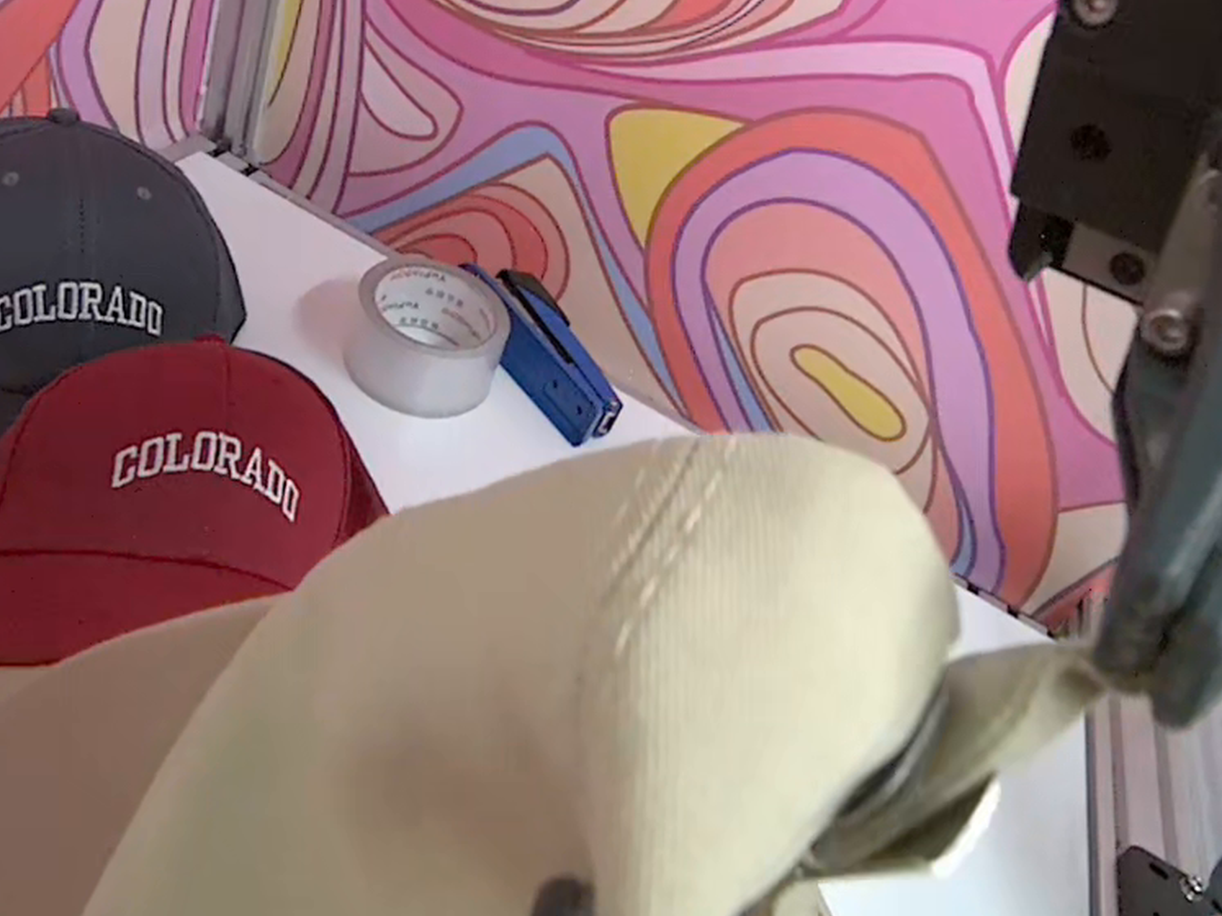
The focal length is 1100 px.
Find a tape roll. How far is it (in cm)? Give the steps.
Position in the image: (424, 347)
Edges: (407, 413), (443, 267)
Size in the image = sqrt((443 - 407)^2 + (413 - 267)^2) = 150 px
Real size ≈ 9.8 cm
Depth = focal length * real size / size in the image = 1100 * 9.8 / 150 = 71.9 cm
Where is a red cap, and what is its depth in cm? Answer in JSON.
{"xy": [174, 476], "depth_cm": 45.6}
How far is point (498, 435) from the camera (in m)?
0.69
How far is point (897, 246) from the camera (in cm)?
73.5
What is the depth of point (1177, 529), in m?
0.11
